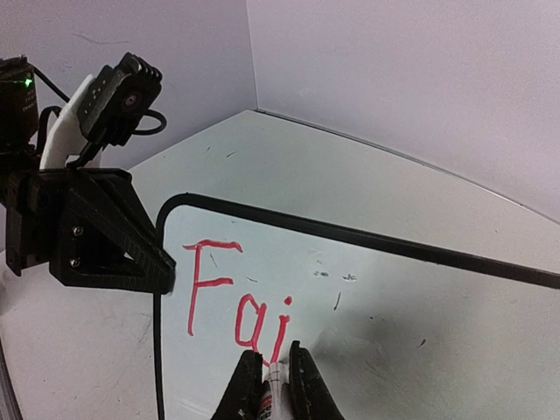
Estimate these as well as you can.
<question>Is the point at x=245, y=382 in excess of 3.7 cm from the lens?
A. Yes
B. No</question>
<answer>A.</answer>
